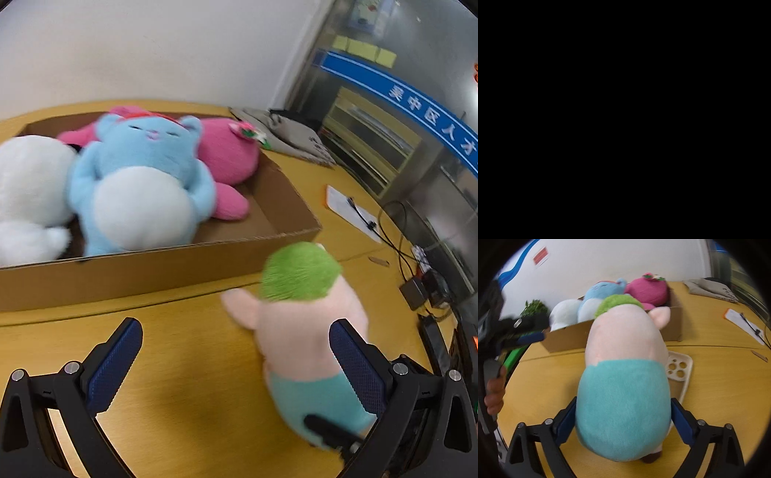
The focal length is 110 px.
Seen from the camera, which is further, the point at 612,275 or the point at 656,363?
the point at 612,275

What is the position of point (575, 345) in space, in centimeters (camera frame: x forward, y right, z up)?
(34.1, -16.1, 6.9)

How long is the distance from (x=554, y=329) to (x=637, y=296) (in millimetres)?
298

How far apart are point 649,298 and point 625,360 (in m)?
0.32

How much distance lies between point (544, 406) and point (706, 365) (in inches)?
16.66

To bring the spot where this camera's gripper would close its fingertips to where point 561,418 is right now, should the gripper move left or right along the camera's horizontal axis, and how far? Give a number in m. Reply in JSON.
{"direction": "left", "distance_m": 0.051}

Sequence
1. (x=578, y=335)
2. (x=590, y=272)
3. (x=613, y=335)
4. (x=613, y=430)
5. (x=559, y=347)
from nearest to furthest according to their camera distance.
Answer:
(x=613, y=430) → (x=613, y=335) → (x=578, y=335) → (x=559, y=347) → (x=590, y=272)

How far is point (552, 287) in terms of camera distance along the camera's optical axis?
804mm

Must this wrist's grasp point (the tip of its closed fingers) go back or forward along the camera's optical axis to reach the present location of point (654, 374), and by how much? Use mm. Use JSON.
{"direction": "back", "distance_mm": 32}

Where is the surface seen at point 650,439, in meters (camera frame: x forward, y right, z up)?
(0.075, 0.020, -0.057)

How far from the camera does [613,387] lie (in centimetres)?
8.5

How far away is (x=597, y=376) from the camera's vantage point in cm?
9.3

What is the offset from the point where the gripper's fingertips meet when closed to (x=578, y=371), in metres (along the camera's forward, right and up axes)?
(0.164, -0.128, 0.025)

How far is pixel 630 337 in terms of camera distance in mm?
102

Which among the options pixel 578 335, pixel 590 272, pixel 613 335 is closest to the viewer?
pixel 613 335

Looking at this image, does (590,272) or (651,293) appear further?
(590,272)

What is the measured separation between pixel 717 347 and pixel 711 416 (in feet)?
0.59

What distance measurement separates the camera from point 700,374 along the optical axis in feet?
0.65

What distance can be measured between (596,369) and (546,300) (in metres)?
1.45

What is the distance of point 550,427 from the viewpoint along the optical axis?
62 mm

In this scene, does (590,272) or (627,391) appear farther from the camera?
(590,272)

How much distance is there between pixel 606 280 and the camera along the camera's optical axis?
2.496 feet

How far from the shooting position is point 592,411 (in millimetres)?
81

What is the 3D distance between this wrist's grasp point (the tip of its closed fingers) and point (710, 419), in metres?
0.16

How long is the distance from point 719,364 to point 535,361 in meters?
0.71

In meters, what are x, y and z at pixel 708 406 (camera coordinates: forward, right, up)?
(0.155, 0.152, -0.071)

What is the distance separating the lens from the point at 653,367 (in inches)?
3.97
